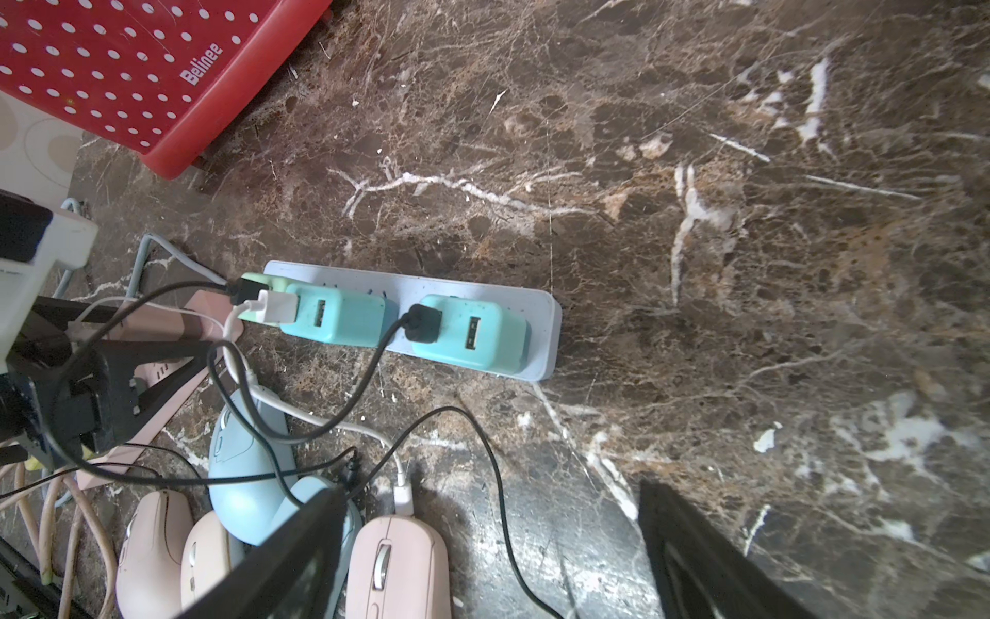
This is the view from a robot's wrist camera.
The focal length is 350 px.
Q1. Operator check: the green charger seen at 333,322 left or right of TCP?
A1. Left, as far as I can tell.

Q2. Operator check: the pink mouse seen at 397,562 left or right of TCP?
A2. Left, as far as I can tell.

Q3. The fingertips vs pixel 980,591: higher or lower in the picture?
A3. In the picture, the fingertips appear higher than pixel 980,591.

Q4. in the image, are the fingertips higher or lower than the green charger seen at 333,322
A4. The fingertips are lower in the image.

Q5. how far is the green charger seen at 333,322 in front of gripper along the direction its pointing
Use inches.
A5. Around 3.3 inches to go.

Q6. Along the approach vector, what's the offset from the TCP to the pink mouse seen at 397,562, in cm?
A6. 4.7 centimetres ahead.

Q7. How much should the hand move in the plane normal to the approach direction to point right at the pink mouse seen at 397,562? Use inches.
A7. Shift 2.1 inches left and 4.4 inches down.

